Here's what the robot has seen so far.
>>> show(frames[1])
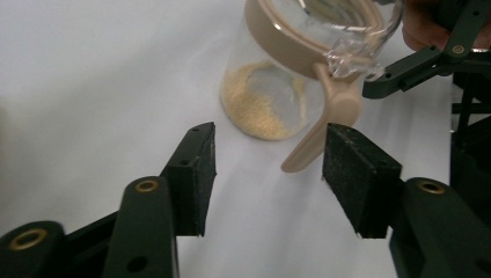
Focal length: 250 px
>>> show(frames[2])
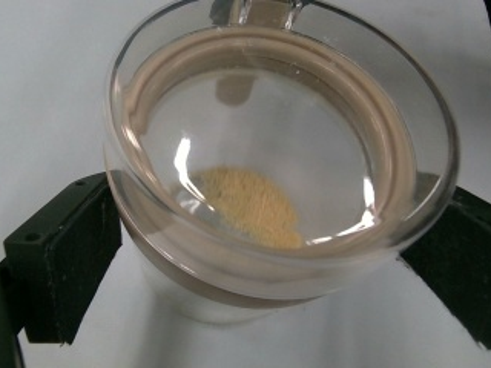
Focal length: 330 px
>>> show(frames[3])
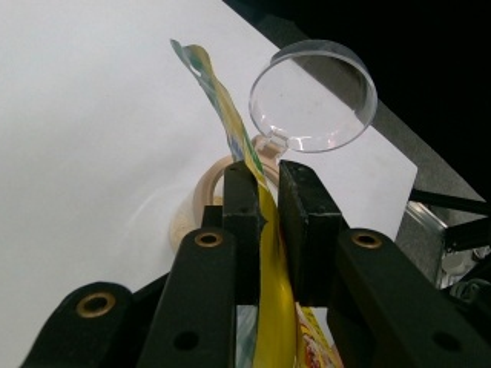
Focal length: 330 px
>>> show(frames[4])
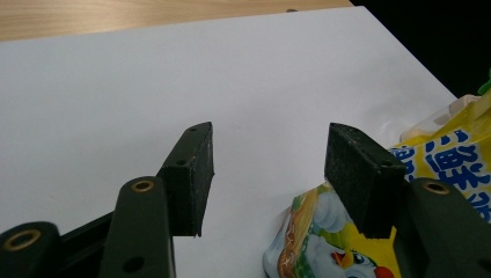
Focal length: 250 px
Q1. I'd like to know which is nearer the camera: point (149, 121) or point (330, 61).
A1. point (149, 121)

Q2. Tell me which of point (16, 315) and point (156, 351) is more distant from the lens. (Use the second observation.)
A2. point (156, 351)

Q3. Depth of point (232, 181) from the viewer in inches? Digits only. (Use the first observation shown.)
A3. 7.0

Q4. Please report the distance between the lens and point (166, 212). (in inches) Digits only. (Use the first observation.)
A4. 2.4

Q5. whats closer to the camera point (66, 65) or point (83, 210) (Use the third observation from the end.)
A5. point (83, 210)

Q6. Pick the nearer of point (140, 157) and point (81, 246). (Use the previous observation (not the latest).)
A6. point (81, 246)

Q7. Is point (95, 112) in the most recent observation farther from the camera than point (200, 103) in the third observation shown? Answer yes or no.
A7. no

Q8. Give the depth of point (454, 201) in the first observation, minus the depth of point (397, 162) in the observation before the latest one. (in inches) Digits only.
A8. -15.7

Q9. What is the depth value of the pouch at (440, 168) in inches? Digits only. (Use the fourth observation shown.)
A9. 5.0

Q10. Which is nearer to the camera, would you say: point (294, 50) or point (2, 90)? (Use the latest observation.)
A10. point (2, 90)

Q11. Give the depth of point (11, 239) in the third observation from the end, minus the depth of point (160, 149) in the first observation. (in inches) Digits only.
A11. -4.4

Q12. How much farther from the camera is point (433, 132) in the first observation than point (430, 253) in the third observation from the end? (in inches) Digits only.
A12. 6.7

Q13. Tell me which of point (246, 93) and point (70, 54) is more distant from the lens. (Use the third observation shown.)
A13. point (246, 93)

